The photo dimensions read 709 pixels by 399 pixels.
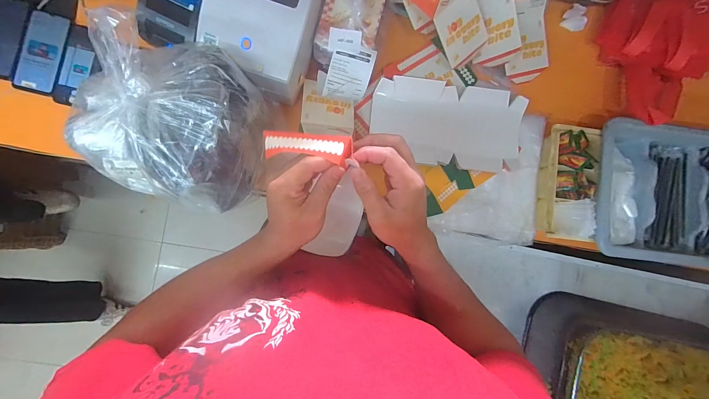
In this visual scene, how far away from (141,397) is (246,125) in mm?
362

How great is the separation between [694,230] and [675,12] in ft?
1.597

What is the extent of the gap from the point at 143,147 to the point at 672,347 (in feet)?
3.477

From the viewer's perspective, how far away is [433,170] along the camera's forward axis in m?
0.671

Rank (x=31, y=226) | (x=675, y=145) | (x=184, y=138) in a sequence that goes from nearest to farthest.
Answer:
(x=184, y=138) < (x=675, y=145) < (x=31, y=226)

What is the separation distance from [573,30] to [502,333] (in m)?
0.740

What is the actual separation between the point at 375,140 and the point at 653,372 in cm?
80.0

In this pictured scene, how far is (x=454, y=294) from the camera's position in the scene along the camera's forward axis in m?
0.414

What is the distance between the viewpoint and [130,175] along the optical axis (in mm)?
523

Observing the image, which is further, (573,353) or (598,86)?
(598,86)

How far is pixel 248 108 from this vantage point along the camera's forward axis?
1.565 ft

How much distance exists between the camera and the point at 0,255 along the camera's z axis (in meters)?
1.260

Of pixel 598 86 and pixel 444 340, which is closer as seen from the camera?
pixel 444 340

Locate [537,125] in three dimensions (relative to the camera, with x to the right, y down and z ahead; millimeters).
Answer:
(405, -163, 691)

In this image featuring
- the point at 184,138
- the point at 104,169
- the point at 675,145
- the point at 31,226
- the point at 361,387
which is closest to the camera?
the point at 361,387

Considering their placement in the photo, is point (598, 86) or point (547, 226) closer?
point (547, 226)

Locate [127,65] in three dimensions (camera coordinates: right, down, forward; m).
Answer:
(-0.286, -0.169, 0.395)

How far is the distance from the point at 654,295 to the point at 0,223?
81.91 inches

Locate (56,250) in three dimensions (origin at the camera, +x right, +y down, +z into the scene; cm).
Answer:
(-132.8, 22.7, 139.2)

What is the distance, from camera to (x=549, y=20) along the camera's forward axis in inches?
29.68

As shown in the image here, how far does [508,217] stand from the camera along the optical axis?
26.31 inches

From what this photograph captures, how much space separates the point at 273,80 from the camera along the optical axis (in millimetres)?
549

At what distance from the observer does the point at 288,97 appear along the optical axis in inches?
23.16
